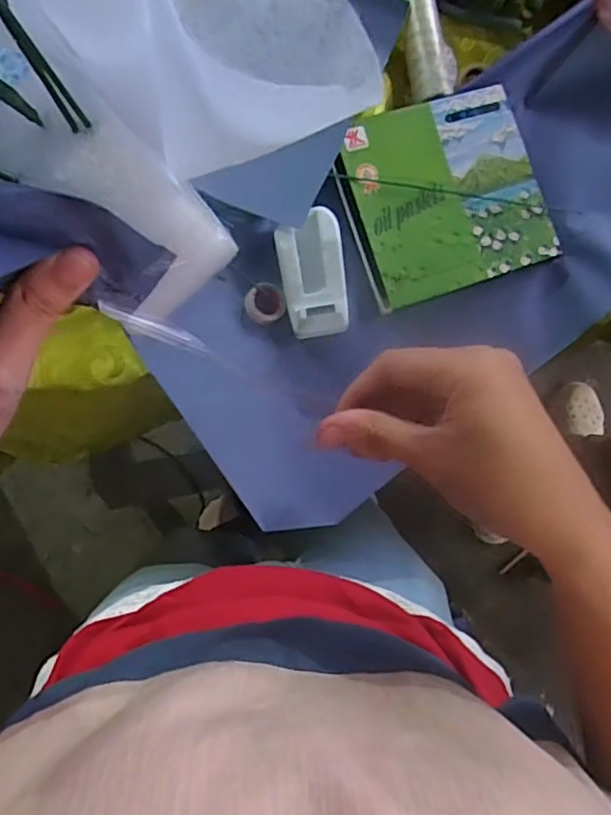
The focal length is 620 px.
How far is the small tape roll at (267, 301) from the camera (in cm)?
53.4
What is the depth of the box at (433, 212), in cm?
56.1
